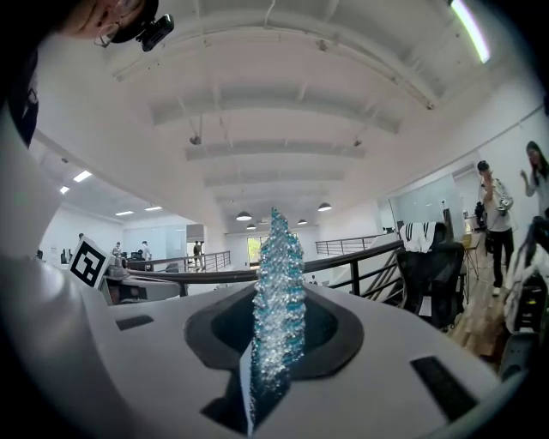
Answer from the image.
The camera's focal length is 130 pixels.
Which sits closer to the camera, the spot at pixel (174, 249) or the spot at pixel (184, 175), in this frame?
The spot at pixel (184, 175)
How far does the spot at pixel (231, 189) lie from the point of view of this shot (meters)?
4.87 metres
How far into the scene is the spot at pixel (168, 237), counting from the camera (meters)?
4.72 metres
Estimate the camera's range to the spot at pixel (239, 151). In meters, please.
3.21 metres
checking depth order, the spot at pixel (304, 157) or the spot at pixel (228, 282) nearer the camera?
The spot at pixel (228, 282)
